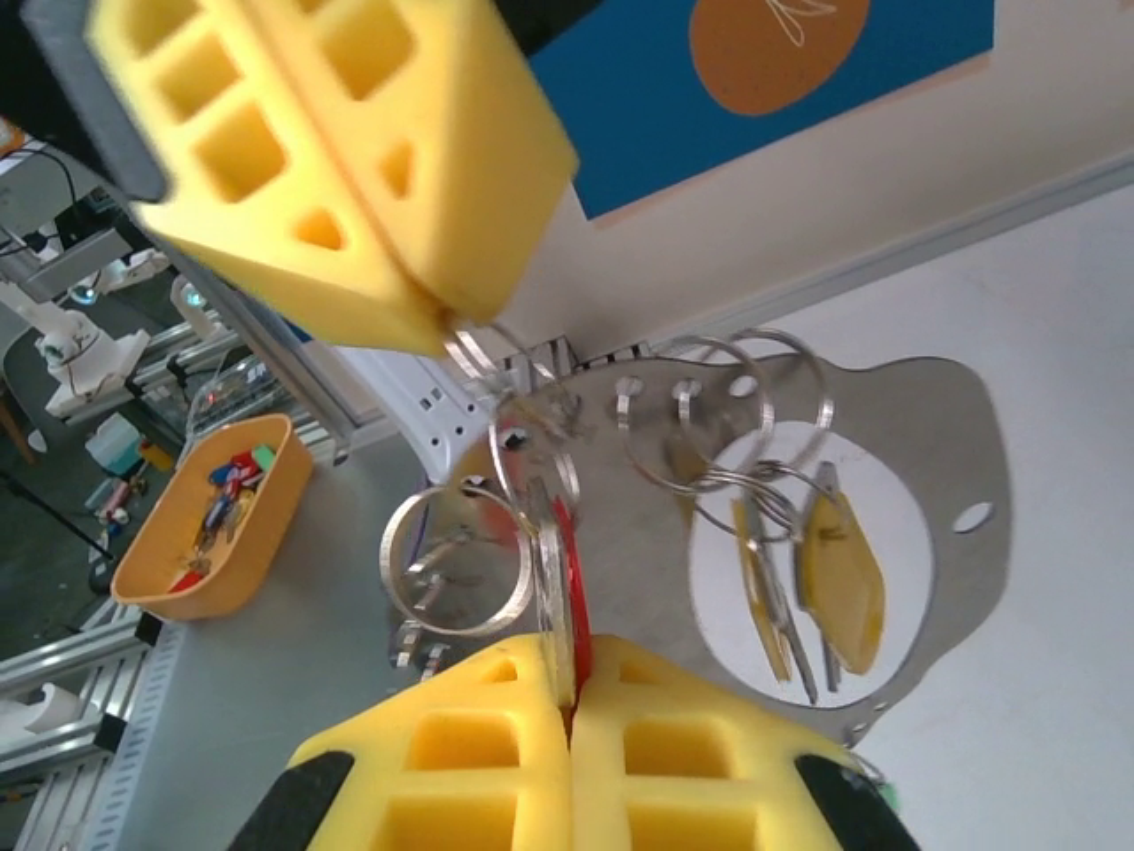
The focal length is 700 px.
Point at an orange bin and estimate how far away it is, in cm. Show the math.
Location: (155, 562)
Endpoints: (165, 616), (285, 417)
Span in pixels = sqrt((285 - 165)**2 + (616 - 417)**2) = 232 px
True span ~ 24.9 cm
Depth = focal length * true span / span in pixels = 700 * 24.9 / 232 = 75.1 cm
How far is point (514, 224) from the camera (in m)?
0.088
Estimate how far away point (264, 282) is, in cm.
8.7
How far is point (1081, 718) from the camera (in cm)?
39.0
